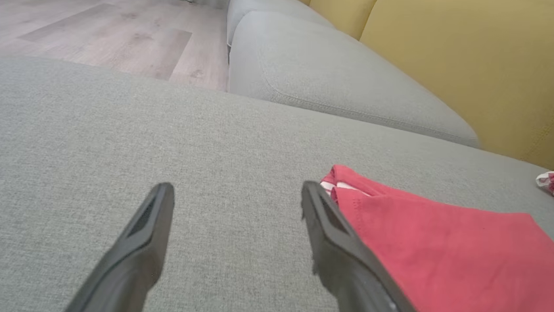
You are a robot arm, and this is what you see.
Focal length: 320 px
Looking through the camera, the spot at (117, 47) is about 1591 mm away.
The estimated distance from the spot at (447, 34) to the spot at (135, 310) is 1223 mm.
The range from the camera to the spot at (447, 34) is 1072 mm.
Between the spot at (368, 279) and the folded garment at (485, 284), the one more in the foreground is the spot at (368, 279).
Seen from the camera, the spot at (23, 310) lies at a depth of 146 mm.
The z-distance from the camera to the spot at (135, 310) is 66 mm.
